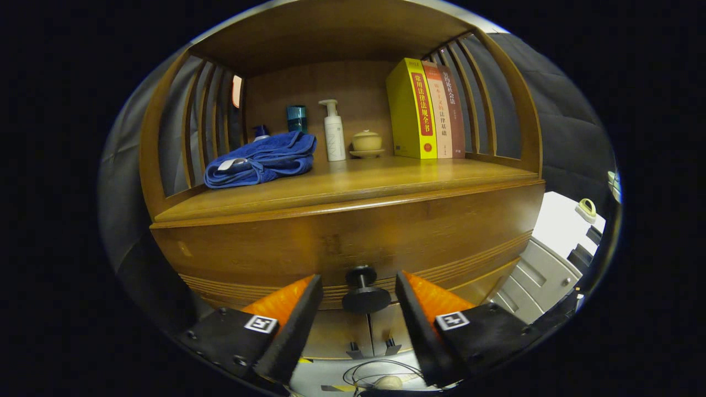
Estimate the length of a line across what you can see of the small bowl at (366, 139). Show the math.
True size ≈ 7.3 cm
Edge pixels: (352, 140), (381, 140)
Size in pixels = 381 − 352 = 29 px
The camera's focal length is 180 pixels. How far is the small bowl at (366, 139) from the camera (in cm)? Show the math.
Depth = focal length × true size ÷ size in pixels = 180 × 7.3 ÷ 29 = 45.3 cm
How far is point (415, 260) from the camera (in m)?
0.157
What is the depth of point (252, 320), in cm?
6.0
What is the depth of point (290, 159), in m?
0.248
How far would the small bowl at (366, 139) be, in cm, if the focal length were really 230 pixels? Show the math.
Depth = focal length × true size ÷ size in pixels = 230 × 7.3 ÷ 29 = 57.9 cm
